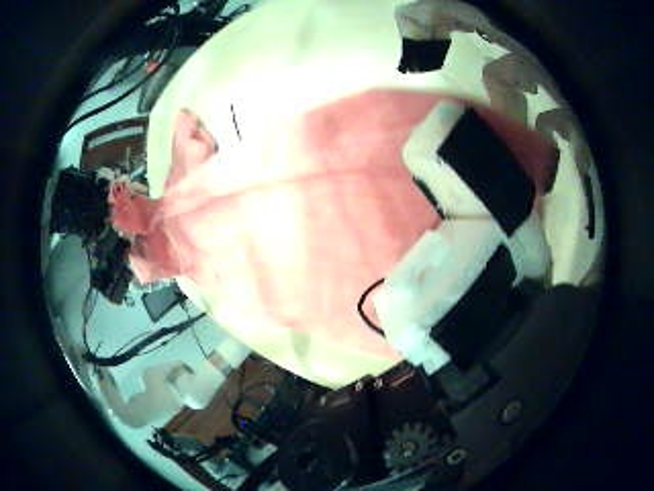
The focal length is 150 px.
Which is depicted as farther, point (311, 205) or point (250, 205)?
point (250, 205)

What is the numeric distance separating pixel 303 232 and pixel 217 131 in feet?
0.56

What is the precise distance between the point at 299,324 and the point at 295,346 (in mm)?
80

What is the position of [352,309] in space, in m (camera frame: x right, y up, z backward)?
(0.034, -0.075, -0.158)

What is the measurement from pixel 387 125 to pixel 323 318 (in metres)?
0.21

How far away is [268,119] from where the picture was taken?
11.6 cm

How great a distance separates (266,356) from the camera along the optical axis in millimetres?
341

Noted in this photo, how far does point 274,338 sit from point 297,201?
0.27 meters

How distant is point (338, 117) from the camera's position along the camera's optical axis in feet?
0.32

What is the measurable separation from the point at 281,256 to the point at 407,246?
12.7 cm

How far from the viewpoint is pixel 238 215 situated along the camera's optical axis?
170mm

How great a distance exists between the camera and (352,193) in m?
0.12

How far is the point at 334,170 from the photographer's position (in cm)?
11.5

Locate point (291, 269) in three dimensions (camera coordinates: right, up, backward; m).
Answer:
(-0.034, -0.031, -0.170)

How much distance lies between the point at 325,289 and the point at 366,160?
129 millimetres

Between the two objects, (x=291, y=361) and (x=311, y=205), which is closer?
(x=311, y=205)

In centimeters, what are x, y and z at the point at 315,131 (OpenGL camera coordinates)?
(-0.4, 8.8, -10.8)

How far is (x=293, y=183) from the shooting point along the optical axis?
13.1 cm

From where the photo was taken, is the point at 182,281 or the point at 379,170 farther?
the point at 182,281

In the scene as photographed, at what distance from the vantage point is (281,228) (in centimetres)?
15.4

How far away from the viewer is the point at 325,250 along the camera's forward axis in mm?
144

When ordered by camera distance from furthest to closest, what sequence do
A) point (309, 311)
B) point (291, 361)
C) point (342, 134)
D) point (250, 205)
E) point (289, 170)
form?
1. point (291, 361)
2. point (309, 311)
3. point (250, 205)
4. point (289, 170)
5. point (342, 134)

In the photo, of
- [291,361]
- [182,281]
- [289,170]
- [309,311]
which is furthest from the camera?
[182,281]
